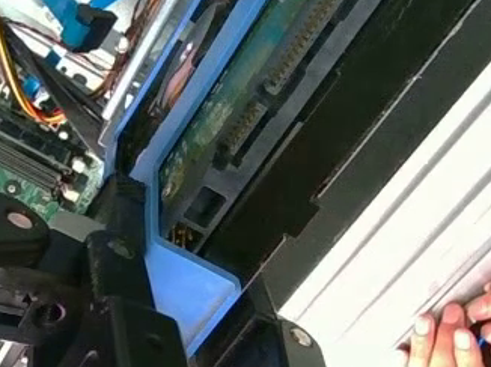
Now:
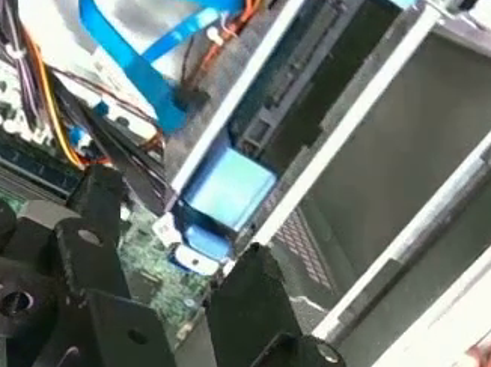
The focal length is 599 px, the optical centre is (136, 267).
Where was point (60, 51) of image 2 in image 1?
[20, 9]
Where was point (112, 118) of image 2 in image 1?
[63, 69]
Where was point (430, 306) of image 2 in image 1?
[344, 230]
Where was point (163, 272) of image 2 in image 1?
hidden
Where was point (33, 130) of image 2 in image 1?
out of view
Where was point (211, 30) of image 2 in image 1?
out of view
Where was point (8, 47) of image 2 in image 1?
out of view
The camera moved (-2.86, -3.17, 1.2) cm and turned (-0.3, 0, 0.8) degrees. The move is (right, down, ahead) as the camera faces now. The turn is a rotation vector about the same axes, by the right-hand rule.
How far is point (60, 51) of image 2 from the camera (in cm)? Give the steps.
In image 1: (20, 9)
Lens distortion: small
Without the rotation = (20, 9) rotated by (0.3, 0, -0.8) degrees = (16, 7)
Disparity in x = 16 - 60 = -44 px
Pixels from centre = 16 - 136 = -120 px
Depth = (focal length * move right - pixels from centre * move ahead) / disparity = (599 * (-2.86) - (-120) * 1.2) / (-44) = (-1713.14 - (-144)) / (-44) = -1569.14 / (-44) = 35.7 cm
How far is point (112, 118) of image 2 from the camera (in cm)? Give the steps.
In image 1: (63, 69)
Lens distortion: small
Without the rotation = (63, 69) rotated by (0.3, 0, -0.8) degrees = (60, 67)
Disparity in x = 60 - 112 = -52 px
Pixels from centre = 60 - 136 = -76 px
Depth = (focal length * move right - pixels from centre * move ahead) / disparity = (599 * (-2.86) - (-76) * 1.2) / (-52) = (-1713.14 - (-91.2)) / (-52) = -1621.94 / (-52) = 31.2 cm
